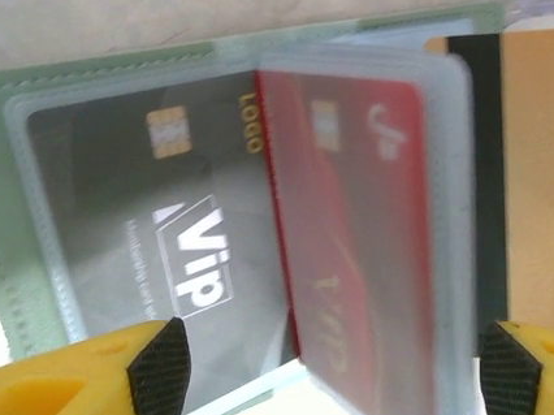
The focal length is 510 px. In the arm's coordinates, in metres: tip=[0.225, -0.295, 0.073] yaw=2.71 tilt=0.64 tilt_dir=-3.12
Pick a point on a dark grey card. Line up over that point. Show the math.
Dark grey card: pixel (169, 232)
Going straight down, the gripper lands at: (229, 262)
Offset right in the picture ≈ -0.014 m
Offset up in the picture ≈ 0.011 m
Picture right, in the arm's axes = (cos(yaw), sin(yaw)) = (cos(2.71), sin(2.71)) = (-0.908, 0.418)
Picture up, in the arm's axes = (-sin(yaw), cos(yaw)) = (-0.418, -0.908)
Move = offset right · picture right + offset up · picture up = -0.014 · (-0.908, 0.418) + 0.011 · (-0.418, -0.908) = (0.008, -0.016) m
New position = tip + move = (0.225, -0.295) + (0.008, -0.016) = (0.233, -0.311) m
Length of the move = √(0.008² + (-0.016)²) = 0.018 m
Already lined up (within 0.02 m)? 0.018 < 0.02, so yes
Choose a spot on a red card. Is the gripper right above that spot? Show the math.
Red card: pixel (358, 232)
Going straight down, the gripper lands at: (229, 262)
Offset right in the picture ≈ 0.018 m
Offset up in the picture ≈ 0.014 m
Picture right, in the arm's axes = (cos(yaw), sin(yaw)) = (cos(2.71), sin(2.71)) = (-0.908, 0.418)
Picture up, in the arm's axes = (-sin(yaw), cos(yaw)) = (-0.418, -0.908)
Move = offset right · picture right + offset up · picture up = 0.018 · (-0.908, 0.418) + 0.014 · (-0.418, -0.908) = (-0.022, -0.005) m
New position = tip + move = (0.225, -0.295) + (-0.022, -0.005) = (0.203, -0.300) m
Length of the move = √((-0.022)² + (-0.005)²) = 0.023 m
Lined up (within 0.02 m)? 0.023 ≥ 0.02, so no
